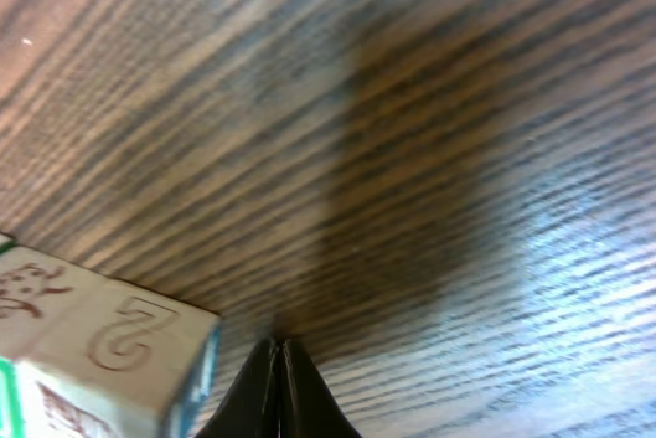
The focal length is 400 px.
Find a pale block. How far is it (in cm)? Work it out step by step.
Location: (114, 375)
Endpoints: (23, 357), (215, 360)
Span in the image = sqrt((215 - 23)^2 + (360 - 357)^2) = 192 px
True span ≈ 4.1 cm
Distance = focal length * true span / span in the image = 400 * 4.1 / 192 = 8.5 cm
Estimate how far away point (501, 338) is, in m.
0.081
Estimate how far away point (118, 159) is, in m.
0.088
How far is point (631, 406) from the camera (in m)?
0.079
